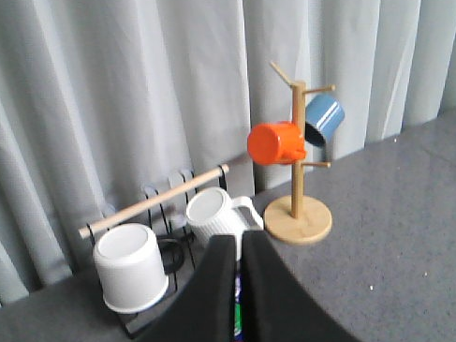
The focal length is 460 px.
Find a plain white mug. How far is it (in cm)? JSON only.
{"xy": [134, 280], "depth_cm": 63.2}
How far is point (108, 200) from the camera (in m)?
0.82
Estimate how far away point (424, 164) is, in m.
0.99
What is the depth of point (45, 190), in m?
0.76
